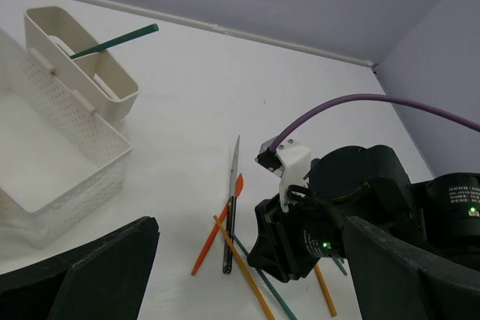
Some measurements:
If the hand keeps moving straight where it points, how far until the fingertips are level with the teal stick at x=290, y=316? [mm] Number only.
56
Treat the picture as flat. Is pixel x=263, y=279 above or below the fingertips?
Below
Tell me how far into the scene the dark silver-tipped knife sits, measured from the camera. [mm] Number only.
468
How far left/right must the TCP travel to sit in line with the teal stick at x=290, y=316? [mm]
right by 46
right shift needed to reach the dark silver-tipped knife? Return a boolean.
False
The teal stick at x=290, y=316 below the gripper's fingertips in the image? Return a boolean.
True
